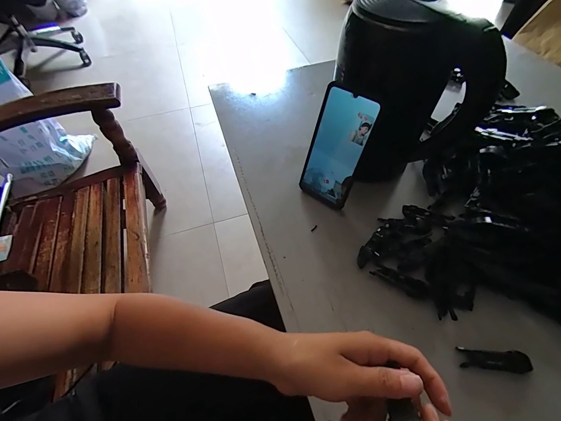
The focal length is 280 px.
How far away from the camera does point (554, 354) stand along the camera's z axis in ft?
1.024

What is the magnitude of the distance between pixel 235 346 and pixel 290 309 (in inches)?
4.83

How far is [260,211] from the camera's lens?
0.434 metres

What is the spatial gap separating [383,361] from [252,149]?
0.406 metres

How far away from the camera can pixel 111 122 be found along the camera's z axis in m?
0.759

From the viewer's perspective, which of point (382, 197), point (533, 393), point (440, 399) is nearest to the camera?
point (440, 399)

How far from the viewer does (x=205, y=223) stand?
1.093 metres

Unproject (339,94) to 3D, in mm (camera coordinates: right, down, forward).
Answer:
(73, -145, 344)

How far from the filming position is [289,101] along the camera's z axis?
1.994 ft

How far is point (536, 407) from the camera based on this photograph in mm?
285

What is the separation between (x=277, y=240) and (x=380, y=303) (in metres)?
0.158

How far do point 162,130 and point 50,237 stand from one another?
931mm

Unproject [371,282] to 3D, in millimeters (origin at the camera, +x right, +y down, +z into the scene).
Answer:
(118, 92, 361)

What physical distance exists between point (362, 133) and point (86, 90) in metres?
0.749

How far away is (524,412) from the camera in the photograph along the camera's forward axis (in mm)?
284

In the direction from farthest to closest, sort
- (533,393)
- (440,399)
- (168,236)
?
1. (168,236)
2. (533,393)
3. (440,399)

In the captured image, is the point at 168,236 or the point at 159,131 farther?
the point at 159,131

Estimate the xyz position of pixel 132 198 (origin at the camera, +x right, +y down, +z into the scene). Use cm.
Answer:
(-42.9, -3.6, 79.7)

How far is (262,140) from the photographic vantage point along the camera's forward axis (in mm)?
544

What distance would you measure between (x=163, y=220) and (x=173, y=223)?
0.053 meters

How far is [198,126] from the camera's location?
58.19 inches

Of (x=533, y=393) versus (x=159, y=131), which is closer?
(x=533, y=393)

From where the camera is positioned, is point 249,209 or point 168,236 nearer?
point 249,209
